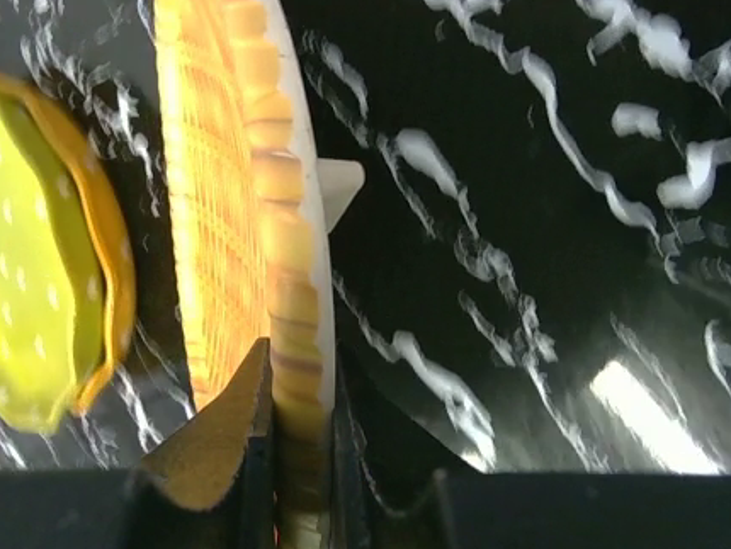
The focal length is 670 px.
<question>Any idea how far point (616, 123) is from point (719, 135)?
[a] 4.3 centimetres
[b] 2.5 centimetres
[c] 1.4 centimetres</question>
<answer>b</answer>
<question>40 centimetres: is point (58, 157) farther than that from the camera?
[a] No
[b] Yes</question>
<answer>a</answer>
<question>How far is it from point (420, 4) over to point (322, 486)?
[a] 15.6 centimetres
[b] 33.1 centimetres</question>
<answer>a</answer>
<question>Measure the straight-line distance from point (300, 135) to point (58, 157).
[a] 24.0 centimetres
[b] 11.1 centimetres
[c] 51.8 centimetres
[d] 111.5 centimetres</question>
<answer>a</answer>
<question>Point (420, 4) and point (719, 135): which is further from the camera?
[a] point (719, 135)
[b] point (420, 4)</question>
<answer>b</answer>
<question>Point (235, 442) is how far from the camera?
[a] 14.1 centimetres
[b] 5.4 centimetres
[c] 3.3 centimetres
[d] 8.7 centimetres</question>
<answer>d</answer>
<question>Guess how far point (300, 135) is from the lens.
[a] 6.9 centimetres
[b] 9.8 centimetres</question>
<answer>b</answer>
